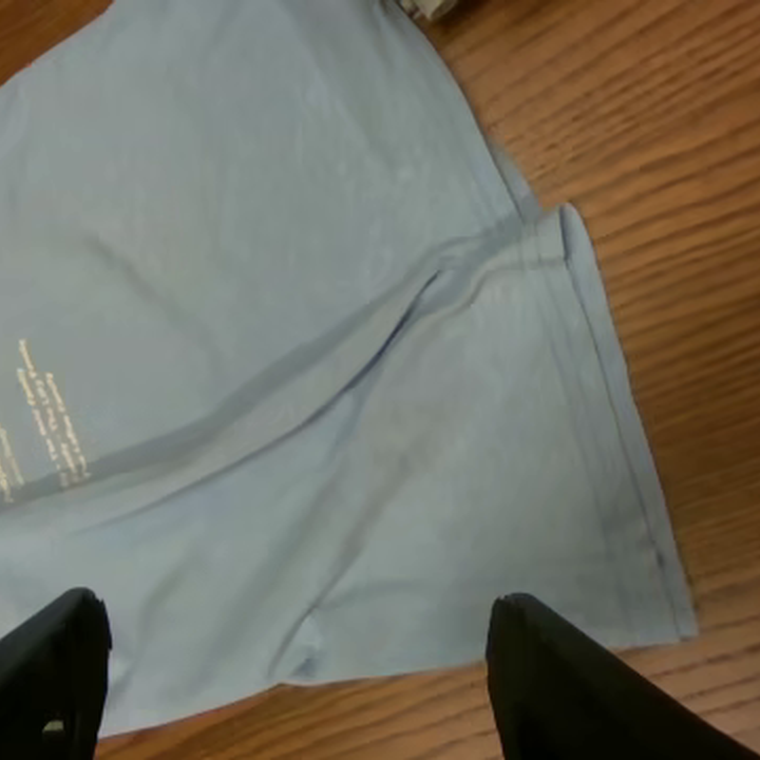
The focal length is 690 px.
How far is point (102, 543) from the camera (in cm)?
36.3
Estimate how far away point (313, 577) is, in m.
0.320
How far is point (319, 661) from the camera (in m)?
0.320
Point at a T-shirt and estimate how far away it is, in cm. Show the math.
Position in the image: (182, 362)
Opposite edges: (58, 47), (169, 718)
Apparent size = √((169 − 58)² + (718 − 47)²) = 680 px
Real size ≈ 35.0 cm
Depth = focal length × real size ÷ apparent size = 690 × 35.0 ÷ 680 = 35.5 cm
